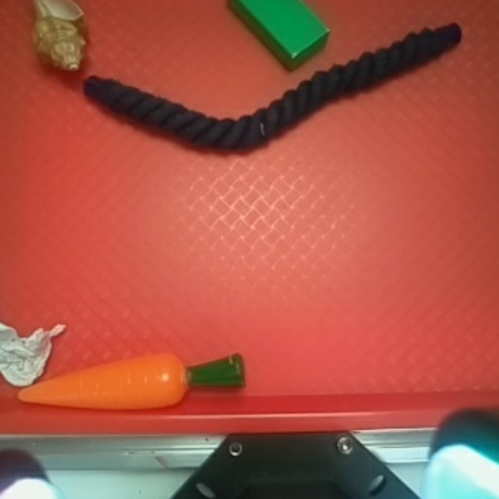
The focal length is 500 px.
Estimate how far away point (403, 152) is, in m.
0.29
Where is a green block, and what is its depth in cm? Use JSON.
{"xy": [279, 12], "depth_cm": 27.8}
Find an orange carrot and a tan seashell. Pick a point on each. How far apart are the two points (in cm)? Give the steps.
Orange carrot: at (119, 382), depth: about 26.2 cm
Tan seashell: at (59, 27), depth: about 25.8 cm
Gap in the image plane: about 19.4 cm
Depth gap = 26.2 - 25.8 = 0.4 cm
Straight-line distance = sqrt(gap in the image plane^2 + depth gap^2) = sqrt(19.4^2 + 0.4^2) = 19.4 cm
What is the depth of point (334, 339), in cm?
28.3
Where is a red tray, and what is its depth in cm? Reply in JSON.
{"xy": [426, 285], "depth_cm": 28.6}
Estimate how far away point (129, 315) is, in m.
0.28
